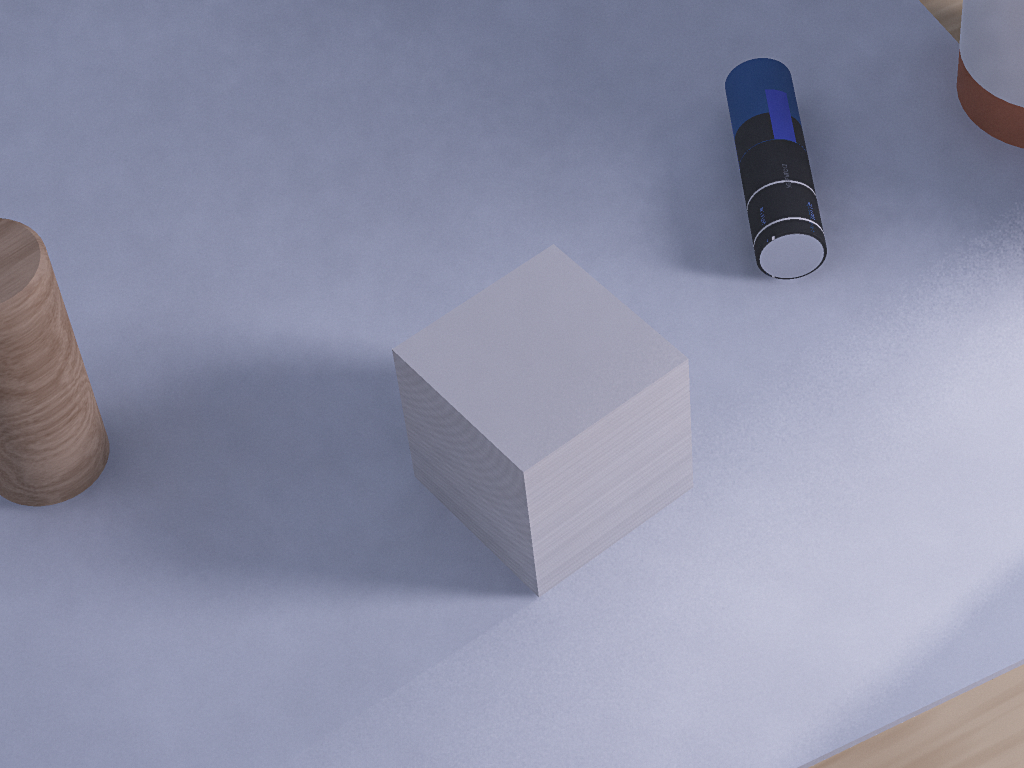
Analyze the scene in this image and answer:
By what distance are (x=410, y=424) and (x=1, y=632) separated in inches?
4.30

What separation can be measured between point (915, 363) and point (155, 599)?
0.645ft

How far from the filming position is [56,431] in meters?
0.598

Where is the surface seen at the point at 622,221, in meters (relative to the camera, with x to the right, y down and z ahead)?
(0.029, -0.043, 0.664)

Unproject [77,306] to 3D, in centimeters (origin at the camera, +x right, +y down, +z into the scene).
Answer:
(-11.5, -2.0, 66.0)

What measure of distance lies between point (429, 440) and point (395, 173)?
116 mm

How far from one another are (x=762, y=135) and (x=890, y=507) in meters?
0.114

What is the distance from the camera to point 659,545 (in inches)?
23.43

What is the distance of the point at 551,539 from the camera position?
1.890 ft

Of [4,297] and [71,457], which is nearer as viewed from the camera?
[4,297]

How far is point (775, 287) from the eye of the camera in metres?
0.644

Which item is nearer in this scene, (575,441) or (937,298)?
(575,441)

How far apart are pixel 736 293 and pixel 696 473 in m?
0.059

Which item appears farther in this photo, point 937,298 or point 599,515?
point 937,298

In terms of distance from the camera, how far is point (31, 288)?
0.566m

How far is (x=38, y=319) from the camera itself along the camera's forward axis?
1.877 feet

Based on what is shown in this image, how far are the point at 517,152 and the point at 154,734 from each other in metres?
0.200

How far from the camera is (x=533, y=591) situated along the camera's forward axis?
1.932ft

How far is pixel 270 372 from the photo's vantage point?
64.0 cm

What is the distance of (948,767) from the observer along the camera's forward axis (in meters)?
0.553

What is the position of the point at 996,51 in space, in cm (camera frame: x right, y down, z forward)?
(12.6, -8.7, 65.0)
